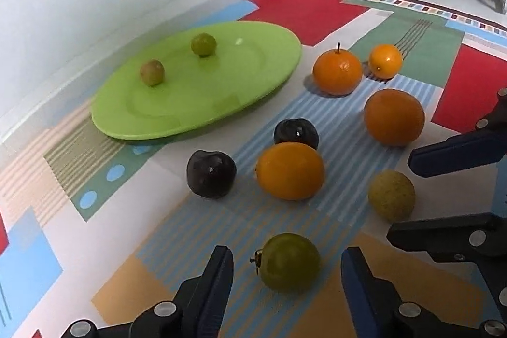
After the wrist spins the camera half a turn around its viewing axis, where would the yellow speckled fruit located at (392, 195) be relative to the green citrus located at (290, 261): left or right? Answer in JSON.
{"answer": "left"}

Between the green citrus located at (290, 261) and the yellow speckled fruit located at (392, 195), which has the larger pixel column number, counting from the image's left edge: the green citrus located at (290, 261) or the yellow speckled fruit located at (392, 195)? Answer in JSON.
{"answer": "the yellow speckled fruit"}

